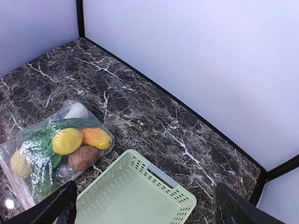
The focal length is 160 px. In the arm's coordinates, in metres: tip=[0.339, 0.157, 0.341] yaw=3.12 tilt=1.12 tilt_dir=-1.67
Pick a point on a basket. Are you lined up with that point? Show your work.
Basket: at (161, 175)
Where the gripper would land, going straight down: (125, 212)
Gap right in the picture ~ 0.075 m
Gap up in the picture ~ 0.084 m
Picture right, in the arm's axes = (cos(yaw), sin(yaw)) = (cos(3.12), sin(3.12)) = (-1.000, 0.022)
Picture up, in the arm's axes = (-sin(yaw), cos(yaw)) = (-0.022, -1.000)
Move = gap right * picture right + gap up * picture up = 0.075 * (-1.000, 0.022) + 0.084 * (-0.022, -1.000) = (-0.077, -0.082) m
Target = tip + move = (0.339, 0.157) + (-0.077, -0.082) = (0.262, 0.075) m
Distance to move = sqrt((-0.077)**2 + (-0.082)**2) = 0.112 m
Lined up (within 0.02 m)? 0.112 >= 0.02, so no
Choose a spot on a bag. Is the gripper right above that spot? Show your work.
Bag: at (51, 144)
Where the gripper would land, going straight down: (125, 212)
Gap right in the picture ~ -0.197 m
Gap up in the picture ~ 0.134 m
Picture right, in the arm's axes = (cos(yaw), sin(yaw)) = (cos(3.12), sin(3.12)) = (-1.000, 0.022)
Picture up, in the arm's axes = (-sin(yaw), cos(yaw)) = (-0.022, -1.000)
Move = gap right * picture right + gap up * picture up = -0.197 * (-1.000, 0.022) + 0.134 * (-0.022, -1.000) = (0.194, -0.138) m
Target = tip + move = (0.339, 0.157) + (0.194, -0.138) = (0.533, 0.019) m
Distance to move = sqrt(0.194**2 + (-0.138)**2) = 0.238 m
Lined up (within 0.02 m)? 0.238 >= 0.02, so no
